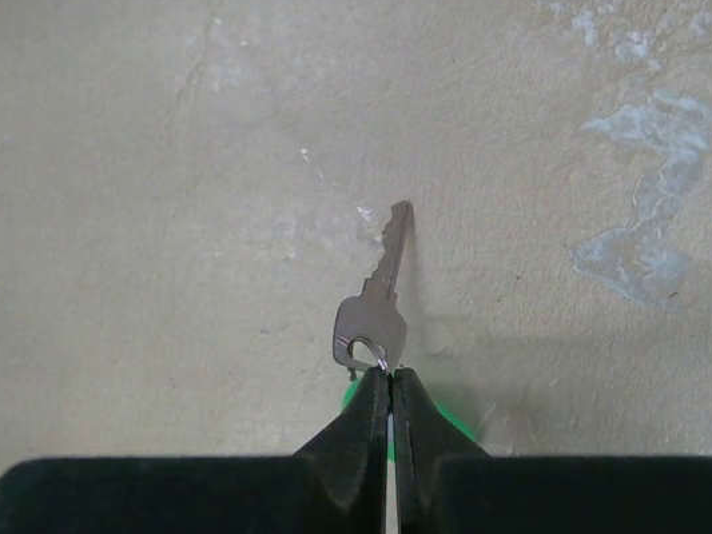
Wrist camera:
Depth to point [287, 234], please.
19.2 centimeters.
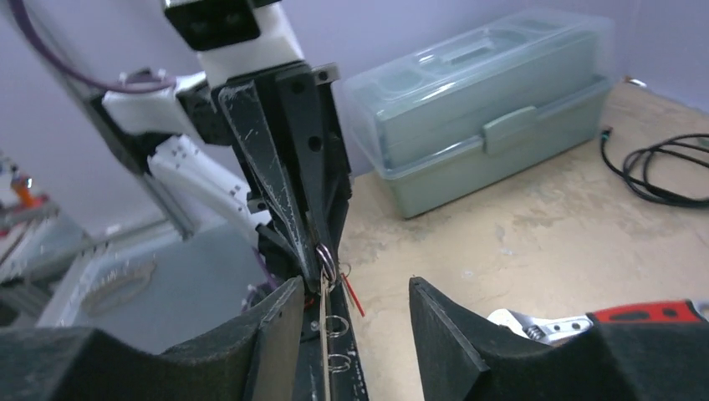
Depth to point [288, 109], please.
20.5 centimeters.
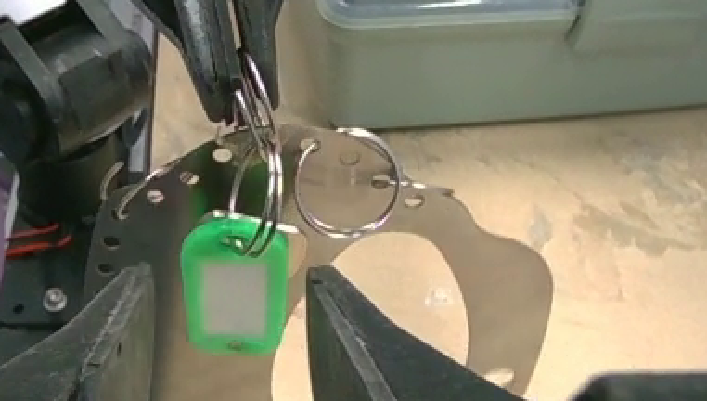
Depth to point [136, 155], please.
55.8 centimeters.
